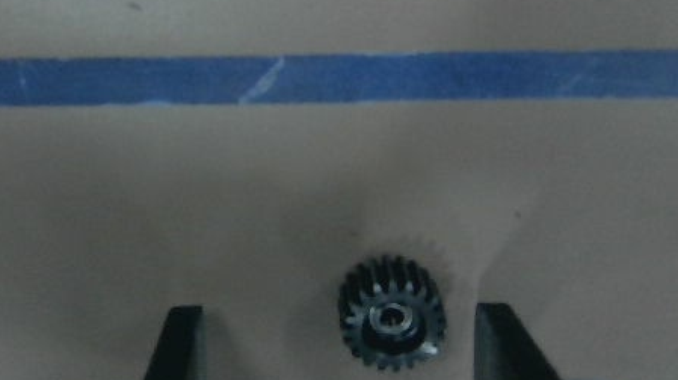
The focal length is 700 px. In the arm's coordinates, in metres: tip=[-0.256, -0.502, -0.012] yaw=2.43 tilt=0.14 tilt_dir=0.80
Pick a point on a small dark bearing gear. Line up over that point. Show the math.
Small dark bearing gear: pixel (391, 308)
Going straight down, the gripper lands at: (337, 339)
Offset right in the picture: about 0.011 m
Offset up in the picture: about 0.013 m
Picture right, in the arm's axes = (cos(yaw), sin(yaw)) = (cos(2.43), sin(2.43)) = (-0.757, 0.653)
Picture up, in the arm's axes = (-sin(yaw), cos(yaw)) = (-0.653, -0.757)
Move = offset right * picture right + offset up * picture up = 0.011 * (-0.757, 0.653) + 0.013 * (-0.653, -0.757) = (-0.017, -0.003) m
New position = tip + move = (-0.256, -0.502) + (-0.017, -0.003) = (-0.273, -0.505) m
Distance to move = sqrt((-0.017)^2 + (-0.003)^2) = 0.017 m
Lined up before moving (within 0.02 m)? 0.017 < 0.02, so yes
